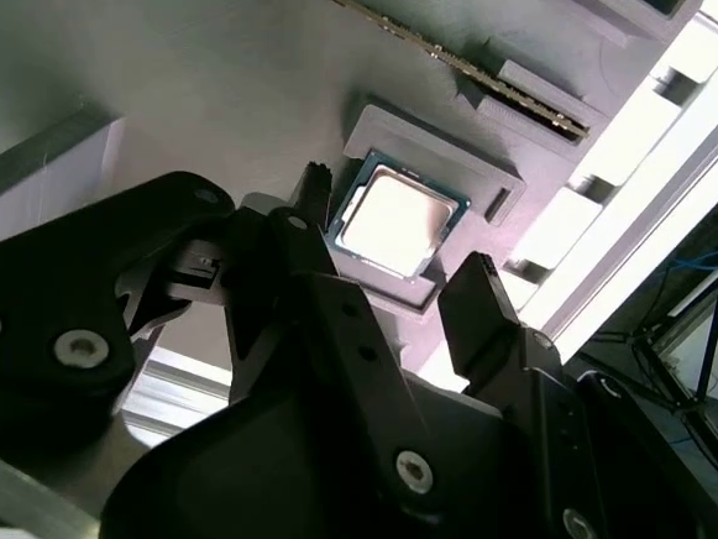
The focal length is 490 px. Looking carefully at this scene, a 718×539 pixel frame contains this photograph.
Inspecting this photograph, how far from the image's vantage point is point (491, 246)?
18.1 centimetres

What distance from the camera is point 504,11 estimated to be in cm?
13.9

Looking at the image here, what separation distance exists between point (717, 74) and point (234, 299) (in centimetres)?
16.5

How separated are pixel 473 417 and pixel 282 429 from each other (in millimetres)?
36

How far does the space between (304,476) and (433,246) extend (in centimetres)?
11.1

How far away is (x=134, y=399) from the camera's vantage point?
0.788ft

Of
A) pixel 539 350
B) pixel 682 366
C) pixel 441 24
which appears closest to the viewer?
pixel 539 350

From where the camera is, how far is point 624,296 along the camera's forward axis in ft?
0.66

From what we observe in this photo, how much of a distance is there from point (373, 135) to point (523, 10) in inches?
2.18

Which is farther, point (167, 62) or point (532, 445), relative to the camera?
point (167, 62)

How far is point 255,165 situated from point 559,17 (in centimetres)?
10.4

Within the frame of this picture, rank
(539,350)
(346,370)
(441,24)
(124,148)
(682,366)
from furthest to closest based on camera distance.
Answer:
(682,366) → (124,148) → (441,24) → (539,350) → (346,370)

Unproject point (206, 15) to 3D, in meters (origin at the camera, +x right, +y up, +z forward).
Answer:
(-0.044, 0.074, 0.140)

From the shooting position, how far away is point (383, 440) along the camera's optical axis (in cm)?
6.7

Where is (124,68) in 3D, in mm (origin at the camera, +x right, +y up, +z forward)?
(-72, 62, 148)

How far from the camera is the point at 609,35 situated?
14.2cm

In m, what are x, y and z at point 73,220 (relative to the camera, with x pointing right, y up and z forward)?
(-0.050, 0.009, 0.085)

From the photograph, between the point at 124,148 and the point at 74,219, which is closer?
the point at 74,219

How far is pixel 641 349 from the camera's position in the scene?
3.714 ft

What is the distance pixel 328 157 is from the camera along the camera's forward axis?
0.536 ft

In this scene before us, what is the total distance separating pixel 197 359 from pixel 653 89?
0.20m

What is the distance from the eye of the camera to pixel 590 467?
0.266 feet
